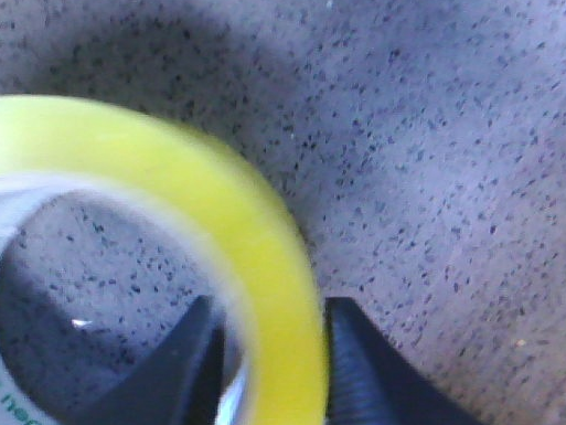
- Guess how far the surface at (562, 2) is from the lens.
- approximately 17.3 centimetres
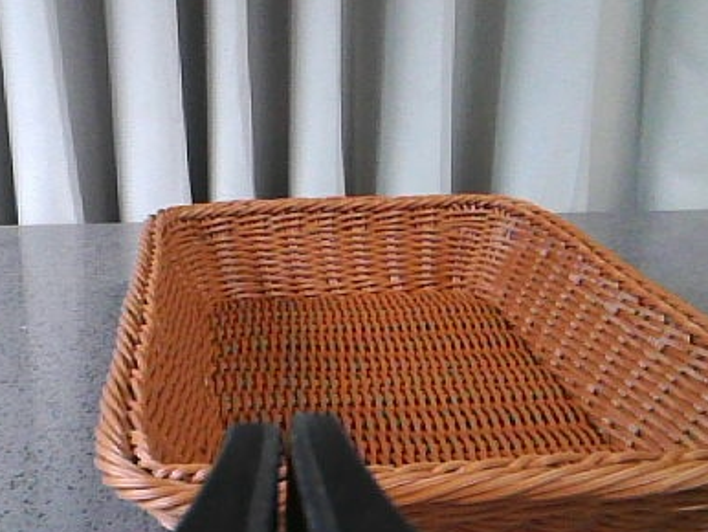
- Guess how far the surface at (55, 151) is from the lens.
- approximately 71.7 centimetres
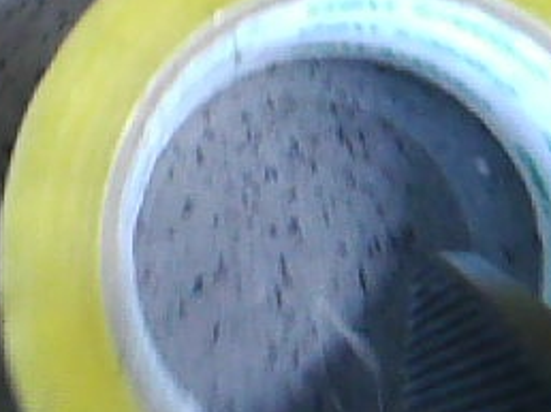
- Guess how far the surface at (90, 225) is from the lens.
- approximately 16.4 centimetres
